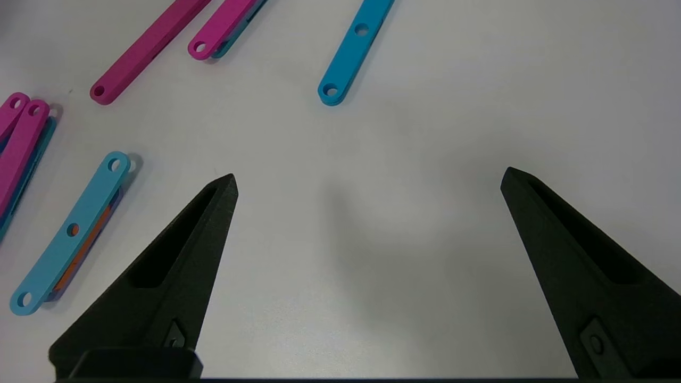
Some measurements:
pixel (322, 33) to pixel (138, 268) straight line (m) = 0.22
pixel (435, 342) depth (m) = 0.19
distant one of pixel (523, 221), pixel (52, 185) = pixel (52, 185)
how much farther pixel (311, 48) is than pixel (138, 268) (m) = 0.17
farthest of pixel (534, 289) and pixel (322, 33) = pixel (322, 33)
